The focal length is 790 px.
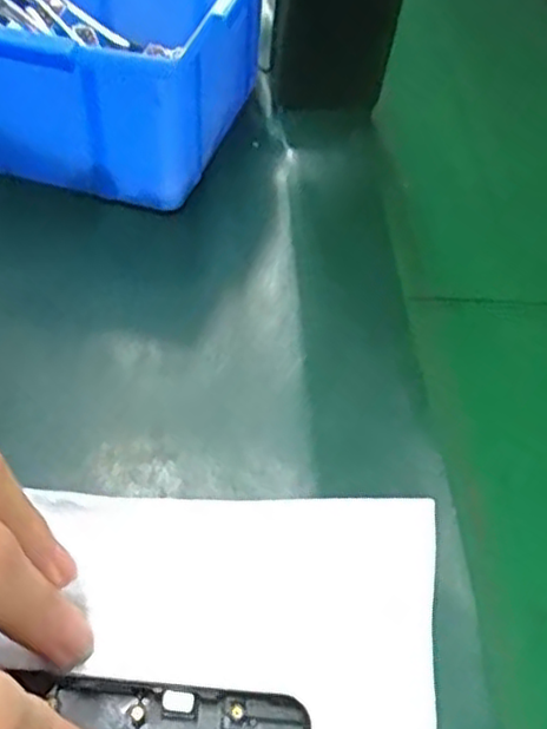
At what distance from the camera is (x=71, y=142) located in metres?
0.294

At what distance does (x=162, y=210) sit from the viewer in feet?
1.002

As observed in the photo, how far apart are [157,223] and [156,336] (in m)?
0.051

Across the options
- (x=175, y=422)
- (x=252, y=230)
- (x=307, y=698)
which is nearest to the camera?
(x=307, y=698)

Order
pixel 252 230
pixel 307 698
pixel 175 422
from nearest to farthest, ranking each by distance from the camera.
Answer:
pixel 307 698 < pixel 175 422 < pixel 252 230

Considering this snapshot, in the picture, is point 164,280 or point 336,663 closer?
point 336,663

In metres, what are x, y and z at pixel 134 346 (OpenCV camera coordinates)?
(-0.049, -0.007, 0.280)

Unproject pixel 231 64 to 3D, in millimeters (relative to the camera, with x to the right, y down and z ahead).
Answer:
(-17, -121, 321)

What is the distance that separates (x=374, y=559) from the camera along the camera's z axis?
0.675ft

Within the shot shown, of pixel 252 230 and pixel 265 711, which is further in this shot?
pixel 252 230

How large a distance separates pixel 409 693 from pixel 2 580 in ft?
0.311

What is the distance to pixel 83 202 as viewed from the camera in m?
0.309

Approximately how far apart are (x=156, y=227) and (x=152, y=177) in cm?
1.9

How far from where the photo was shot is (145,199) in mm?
304

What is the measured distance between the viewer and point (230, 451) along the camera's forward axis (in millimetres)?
269

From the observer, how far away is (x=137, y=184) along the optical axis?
29.9 cm

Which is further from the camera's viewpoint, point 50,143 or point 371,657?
point 50,143

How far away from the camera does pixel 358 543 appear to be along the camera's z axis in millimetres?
209

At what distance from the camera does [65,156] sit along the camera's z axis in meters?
0.299

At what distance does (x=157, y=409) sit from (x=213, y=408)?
0.80 inches

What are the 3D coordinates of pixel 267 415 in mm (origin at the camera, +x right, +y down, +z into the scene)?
(-2, 17, 269)

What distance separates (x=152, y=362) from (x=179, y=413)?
0.068 feet
